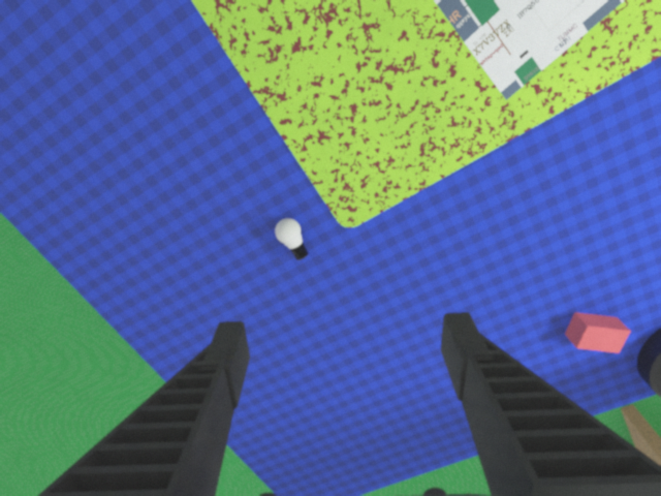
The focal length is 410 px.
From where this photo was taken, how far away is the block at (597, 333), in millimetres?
345 millimetres
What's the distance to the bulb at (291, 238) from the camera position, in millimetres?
317 millimetres
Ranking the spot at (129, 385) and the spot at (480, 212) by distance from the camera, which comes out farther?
the spot at (129, 385)
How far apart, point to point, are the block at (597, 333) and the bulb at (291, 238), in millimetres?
269 millimetres
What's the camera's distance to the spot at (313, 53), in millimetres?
277 millimetres
